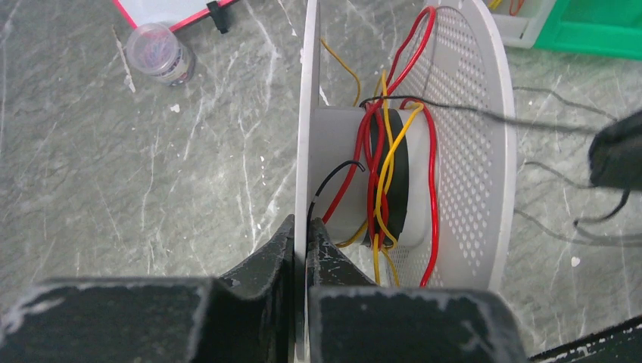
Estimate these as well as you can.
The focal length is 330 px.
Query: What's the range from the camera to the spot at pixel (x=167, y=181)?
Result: 415 millimetres or so.
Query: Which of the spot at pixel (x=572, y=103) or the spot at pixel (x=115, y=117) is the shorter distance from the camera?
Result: The spot at pixel (x=572, y=103) is closer to the camera.
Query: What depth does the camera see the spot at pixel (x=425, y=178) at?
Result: 152 millimetres.
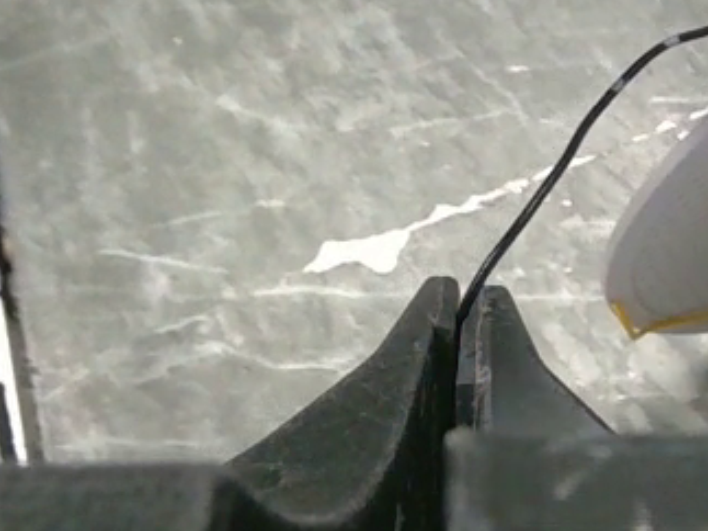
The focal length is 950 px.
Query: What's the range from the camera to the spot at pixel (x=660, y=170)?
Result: 189 millimetres or so.
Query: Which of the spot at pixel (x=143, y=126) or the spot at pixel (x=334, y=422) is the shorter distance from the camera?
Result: The spot at pixel (x=334, y=422) is closer to the camera.
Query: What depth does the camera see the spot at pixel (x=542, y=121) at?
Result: 363 millimetres.
